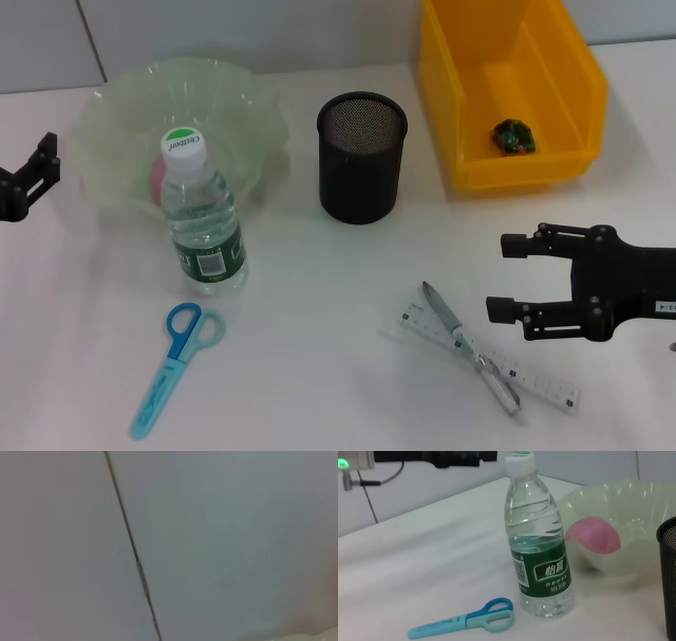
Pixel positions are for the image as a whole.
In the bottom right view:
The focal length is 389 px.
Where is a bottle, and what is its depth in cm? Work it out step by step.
Location: (538, 548)
Endpoints: (519, 453), (552, 617)
Span in pixels = sqrt((552 - 519)^2 + (617 - 453)^2) = 167 px
True span ≈ 17.8 cm
Distance = focal length * true span / span in pixels = 389 * 17.8 / 167 = 41.5 cm
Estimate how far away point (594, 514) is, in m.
0.585
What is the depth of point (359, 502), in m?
0.833
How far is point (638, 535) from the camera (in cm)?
54.2
